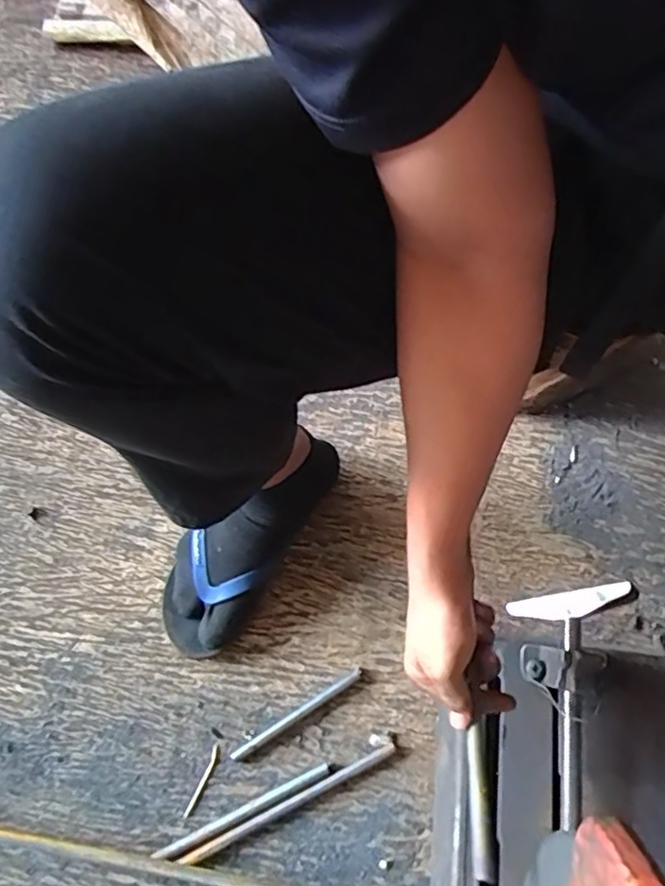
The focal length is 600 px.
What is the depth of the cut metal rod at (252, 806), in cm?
59.5
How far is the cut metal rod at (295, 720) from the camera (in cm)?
61.6
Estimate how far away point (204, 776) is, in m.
0.604
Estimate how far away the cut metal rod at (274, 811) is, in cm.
59.5
